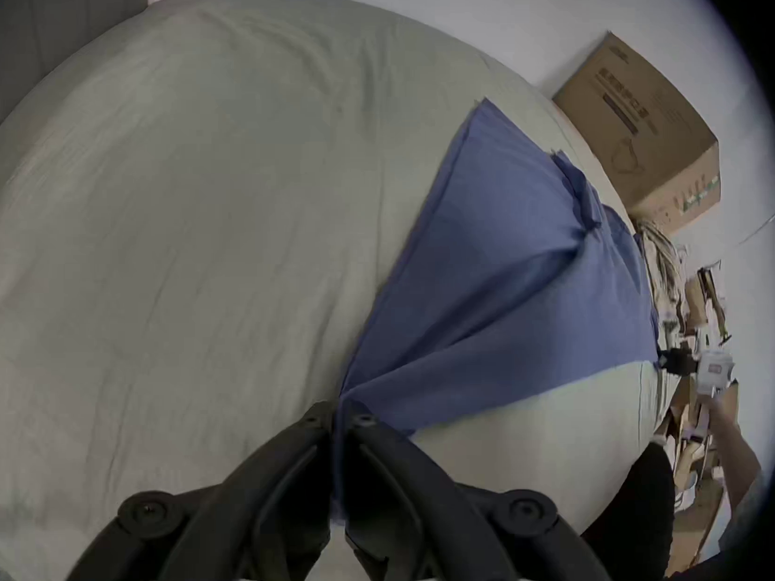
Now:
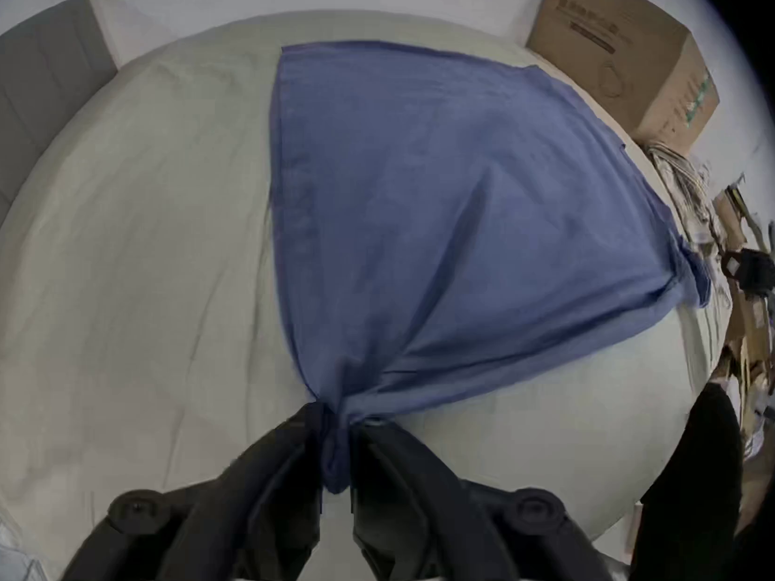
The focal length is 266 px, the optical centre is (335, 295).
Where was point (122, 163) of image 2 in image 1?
[161, 113]
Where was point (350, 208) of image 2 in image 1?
[441, 260]
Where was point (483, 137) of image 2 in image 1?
[535, 208]
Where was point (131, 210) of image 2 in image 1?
[178, 182]
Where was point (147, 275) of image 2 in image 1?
[211, 285]
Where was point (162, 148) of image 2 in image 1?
[219, 110]
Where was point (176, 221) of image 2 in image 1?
[252, 220]
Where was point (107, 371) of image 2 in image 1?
[148, 405]
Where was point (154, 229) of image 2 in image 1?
[217, 221]
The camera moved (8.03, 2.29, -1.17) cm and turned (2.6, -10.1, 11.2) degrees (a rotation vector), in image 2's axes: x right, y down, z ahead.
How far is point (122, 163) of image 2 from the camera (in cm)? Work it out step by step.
In image 1: (161, 113)
Lens distortion: too large to triangulate
Estimated depth ≈ 19.1 cm
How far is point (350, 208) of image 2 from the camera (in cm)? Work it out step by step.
In image 1: (441, 260)
Lens distortion: small
Corrected for the turn = (441, 260) rotated by (-2.6, 10.1, -11.2) degrees = (490, 243)
Disparity in x = 490 − 350 = 140 px
Pixels from centre = 490 − 335 = 155 px
Depth = (focal length × move right − pixels from centre × move ahead) / disparity = (266 × 8.03 − 155 × (-1.17)) / 140 = (2135.98 − (-181.35)) / 140 = 2317.33 / 140 = 16.6 cm
